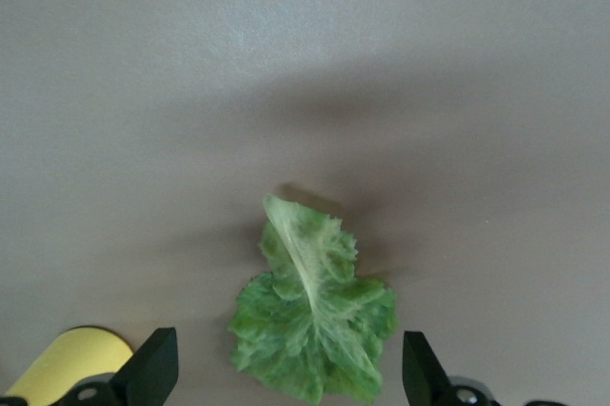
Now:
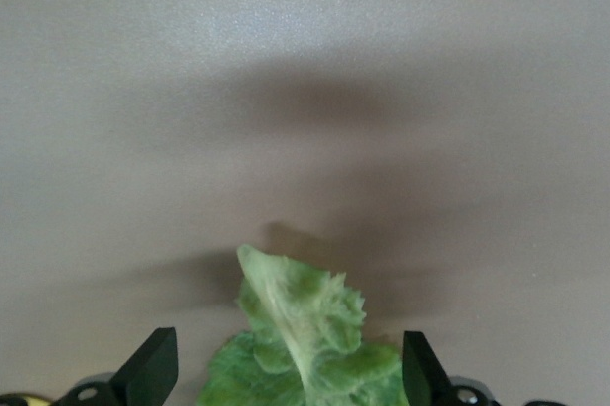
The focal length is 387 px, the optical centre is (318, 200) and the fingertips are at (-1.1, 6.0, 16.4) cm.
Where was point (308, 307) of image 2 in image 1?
[313, 242]
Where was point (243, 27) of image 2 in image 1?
[263, 39]
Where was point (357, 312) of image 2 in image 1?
[351, 250]
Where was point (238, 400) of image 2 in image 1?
[261, 324]
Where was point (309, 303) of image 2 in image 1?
[315, 239]
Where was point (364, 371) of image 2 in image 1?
[357, 296]
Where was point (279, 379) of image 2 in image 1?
[292, 309]
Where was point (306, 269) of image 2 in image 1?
[312, 212]
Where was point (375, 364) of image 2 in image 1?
[366, 291]
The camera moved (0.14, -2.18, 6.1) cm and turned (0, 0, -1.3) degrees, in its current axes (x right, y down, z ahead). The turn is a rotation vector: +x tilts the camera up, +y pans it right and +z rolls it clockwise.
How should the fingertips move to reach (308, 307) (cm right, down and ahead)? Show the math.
Same point in image 1: (313, 242)
Lens distortion: small
Without the rotation = (313, 242) rotated by (0, 0, 1.3) degrees = (312, 242)
Parallax in y = 242 - 307 = -65 px
Pixels from centre = 242 - 200 = 42 px
Depth = (focal length * move down - pixels from centre * move ahead) / parallax = (387 * (-2.18) - 42 * 6.1) / (-65) = (-843.66 - 256.2) / (-65) = -1099.86 / (-65) = 16.9 cm
Right of the camera = (x - centre x) * depth / focal length = (308 - 318) * 16.9 / 387 = -0.4 cm
Down from the camera = (y - centre y) * depth / focal length = (307 - 200) * 16.9 / 387 = 4.7 cm
From the fingertips = (right, down, depth) - fingertips = (-0.4, 4.7, 16.9) - (-1.1, 6.0, 16.4) = (0.7, -1.3, 0.5) cm
Would the fingertips close on that exact spot? maybe
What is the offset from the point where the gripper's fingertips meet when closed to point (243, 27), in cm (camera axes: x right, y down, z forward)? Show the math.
Same point in image 1: (263, 39)
Lens distortion: small
Without the rotation = (263, 39) rotated by (0, 0, 1.3) degrees = (267, 38)
Parallax in x = 267 - 243 = 24 px
Pixels from centre = 267 - 318 = -51 px
Depth = (focal length * move right - pixels from centre * move ahead) / parallax = (387 * 0.14 - (-51) * 6.1) / 24 = (54.18 - (-311.1)) / 24 = 365.28 / 24 = 15.2 cm
Right of the camera = (x - centre x) * depth / focal length = (243 - 318) * 15.2 / 387 = -2.9 cm
Down from the camera = (y - centre y) * depth / focal length = (27 - 200) * 15.2 / 387 = -6.8 cm
From the fingertips = (right, down, depth) - fingertips = (-2.9, -6.8, 15.2) - (-1.1, 6.0, 16.4) = (-1.8, -12.8, -1.2) cm
Would the fingertips close on that exact spot? no
